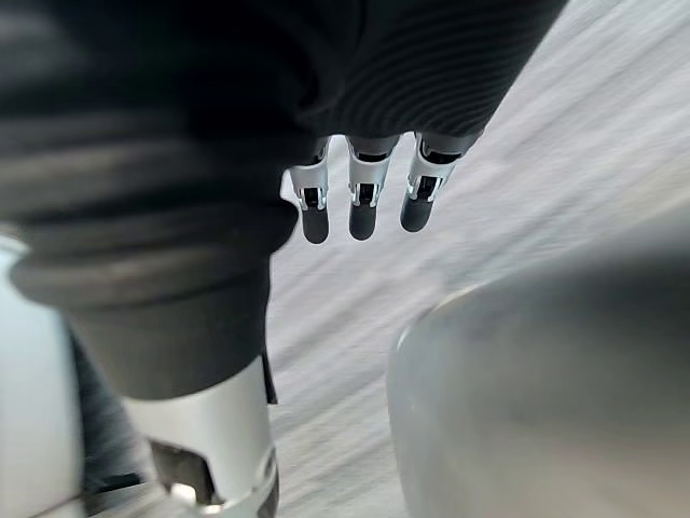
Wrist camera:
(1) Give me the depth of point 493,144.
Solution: 22.2 inches.
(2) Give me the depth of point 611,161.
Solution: 19.5 inches.
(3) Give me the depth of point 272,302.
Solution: 26.6 inches.
